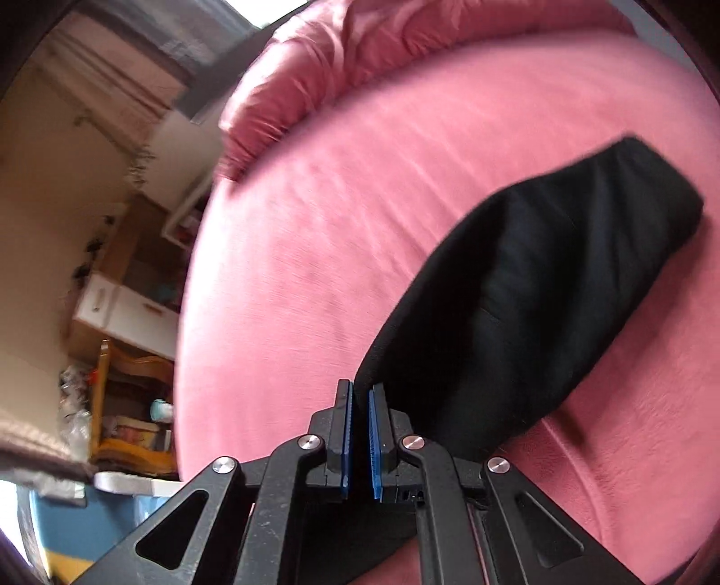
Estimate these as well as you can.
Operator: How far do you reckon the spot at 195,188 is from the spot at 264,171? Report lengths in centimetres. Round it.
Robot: 94 centimetres
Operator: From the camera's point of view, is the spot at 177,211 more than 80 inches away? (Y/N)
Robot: N
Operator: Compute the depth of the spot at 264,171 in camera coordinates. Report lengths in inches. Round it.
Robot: 24 inches
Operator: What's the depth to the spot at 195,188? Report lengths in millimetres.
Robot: 1209 millimetres
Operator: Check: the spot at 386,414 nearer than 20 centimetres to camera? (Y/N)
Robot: Y
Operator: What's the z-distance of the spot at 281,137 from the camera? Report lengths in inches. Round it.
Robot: 25 inches
